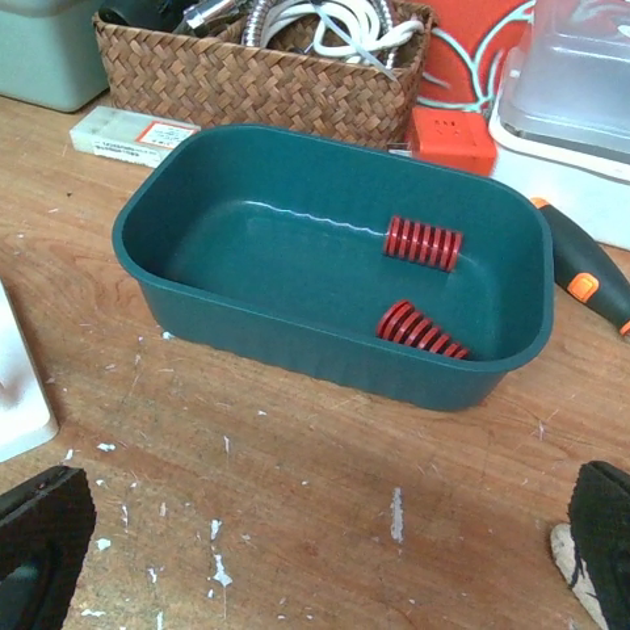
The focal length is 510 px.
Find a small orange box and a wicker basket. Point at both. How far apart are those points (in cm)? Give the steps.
Small orange box: at (452, 138), depth ≈ 38.2 cm
Wicker basket: at (265, 79), depth ≈ 39.6 cm
Gap in the image plane ≈ 15.1 cm
Depth gap = 39.6 - 38.2 = 1.4 cm
Total distance = sqrt(gap in the image plane^2 + depth gap^2) = sqrt(15.1^2 + 1.4^2) = 15.2 cm
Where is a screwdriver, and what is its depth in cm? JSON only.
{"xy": [593, 282], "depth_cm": 34.6}
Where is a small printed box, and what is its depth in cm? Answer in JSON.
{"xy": [134, 131], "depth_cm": 42.3}
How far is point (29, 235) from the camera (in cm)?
36.0
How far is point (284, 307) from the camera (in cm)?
33.4
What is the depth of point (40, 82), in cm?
43.2
